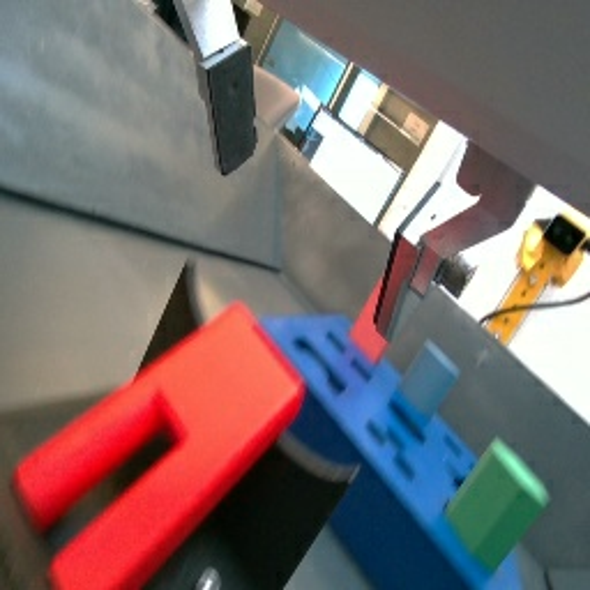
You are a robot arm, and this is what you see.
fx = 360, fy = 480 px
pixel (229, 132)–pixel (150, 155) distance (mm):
287
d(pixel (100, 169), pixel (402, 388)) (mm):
353
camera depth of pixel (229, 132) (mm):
151
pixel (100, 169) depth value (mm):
340
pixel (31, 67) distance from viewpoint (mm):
294
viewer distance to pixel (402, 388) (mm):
397
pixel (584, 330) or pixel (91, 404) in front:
pixel (91, 404)
